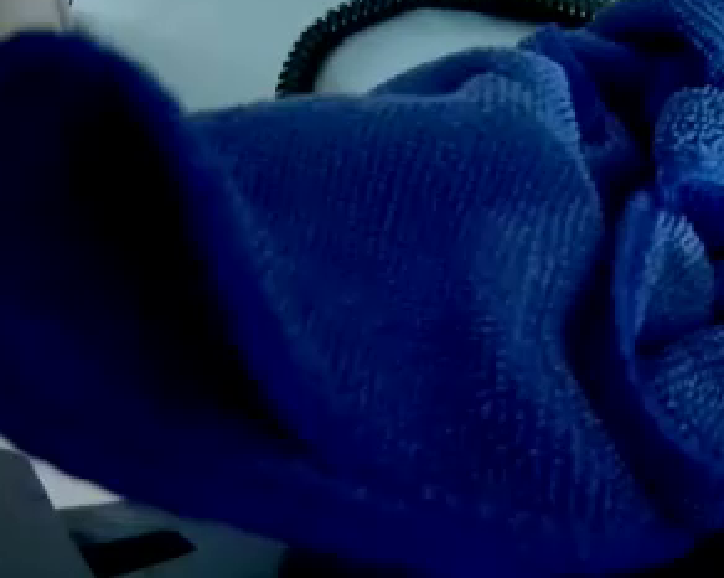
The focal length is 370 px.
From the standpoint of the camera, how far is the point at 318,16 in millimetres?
160

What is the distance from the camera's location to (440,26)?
13.7cm

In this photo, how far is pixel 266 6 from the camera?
0.175m

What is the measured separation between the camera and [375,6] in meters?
0.142

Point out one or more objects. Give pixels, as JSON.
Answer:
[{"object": "cloth", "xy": [559, 276]}]

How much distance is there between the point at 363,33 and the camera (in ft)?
0.488

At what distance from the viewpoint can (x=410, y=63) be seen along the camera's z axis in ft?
0.454
